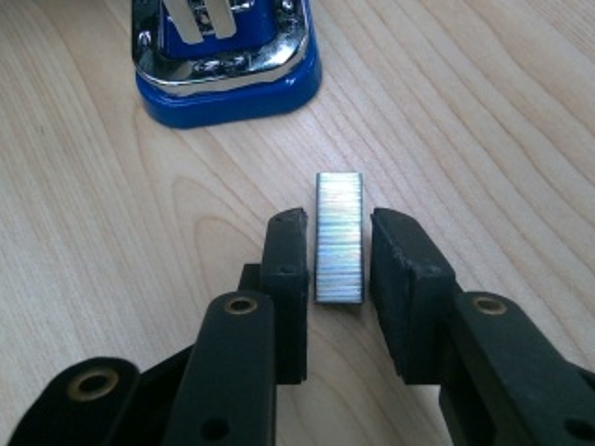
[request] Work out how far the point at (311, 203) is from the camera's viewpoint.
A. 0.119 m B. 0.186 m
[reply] A
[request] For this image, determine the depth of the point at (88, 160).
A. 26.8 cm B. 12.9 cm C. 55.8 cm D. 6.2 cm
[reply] B
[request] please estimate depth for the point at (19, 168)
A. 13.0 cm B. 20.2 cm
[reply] A
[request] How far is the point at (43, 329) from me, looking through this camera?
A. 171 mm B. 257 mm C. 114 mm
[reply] C
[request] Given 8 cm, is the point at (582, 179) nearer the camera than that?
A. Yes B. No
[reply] B
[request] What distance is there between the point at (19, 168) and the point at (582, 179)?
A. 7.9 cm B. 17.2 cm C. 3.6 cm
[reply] B
